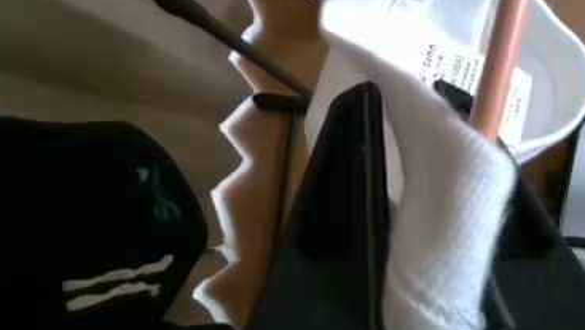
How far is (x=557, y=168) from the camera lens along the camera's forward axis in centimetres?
115.0

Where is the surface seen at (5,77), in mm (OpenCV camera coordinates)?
(-379, -119, 729)

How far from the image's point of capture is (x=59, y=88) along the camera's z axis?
0.82 m

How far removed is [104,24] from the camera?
865 mm

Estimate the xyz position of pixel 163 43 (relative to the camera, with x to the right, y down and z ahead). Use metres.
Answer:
(-0.249, -0.240, 1.031)

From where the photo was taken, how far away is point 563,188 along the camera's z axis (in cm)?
112.9

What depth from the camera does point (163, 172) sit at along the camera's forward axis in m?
0.78

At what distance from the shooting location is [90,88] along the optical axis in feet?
2.89

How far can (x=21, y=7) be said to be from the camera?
2.352 ft

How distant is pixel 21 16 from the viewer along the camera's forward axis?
72.1cm

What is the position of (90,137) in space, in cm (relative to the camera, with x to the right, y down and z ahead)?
(-25.4, -3.6, 68.9)

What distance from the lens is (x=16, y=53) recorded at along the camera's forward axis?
28.83 inches
